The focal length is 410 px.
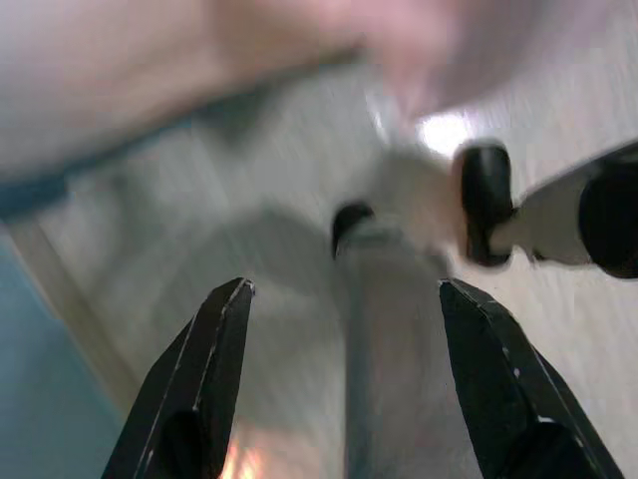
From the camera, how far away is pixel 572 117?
1.967 feet

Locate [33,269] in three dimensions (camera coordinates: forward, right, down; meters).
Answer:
(0.579, -0.415, 0.045)

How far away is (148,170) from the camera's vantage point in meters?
0.58

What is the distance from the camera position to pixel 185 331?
3.45 inches

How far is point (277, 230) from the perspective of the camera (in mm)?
608

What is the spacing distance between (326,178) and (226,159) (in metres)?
0.15

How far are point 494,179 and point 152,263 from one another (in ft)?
1.70

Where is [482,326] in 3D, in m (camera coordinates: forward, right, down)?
(0.087, 0.034, 0.019)

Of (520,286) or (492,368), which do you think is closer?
(492,368)

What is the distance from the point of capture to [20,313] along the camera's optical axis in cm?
54.2

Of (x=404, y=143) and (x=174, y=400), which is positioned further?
(x=404, y=143)

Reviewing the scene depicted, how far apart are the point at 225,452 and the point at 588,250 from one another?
0.31 metres

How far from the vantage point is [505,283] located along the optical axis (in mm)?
636

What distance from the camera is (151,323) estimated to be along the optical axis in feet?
2.04

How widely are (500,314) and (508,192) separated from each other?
1.833ft

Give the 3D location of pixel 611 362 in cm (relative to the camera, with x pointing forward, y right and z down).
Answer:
(66.6, 47.6, 20.5)

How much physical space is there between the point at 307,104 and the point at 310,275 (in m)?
0.25

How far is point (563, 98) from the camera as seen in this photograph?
0.59 metres

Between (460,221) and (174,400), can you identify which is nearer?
(174,400)

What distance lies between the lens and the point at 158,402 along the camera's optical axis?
68 millimetres

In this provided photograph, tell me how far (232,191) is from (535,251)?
0.40m
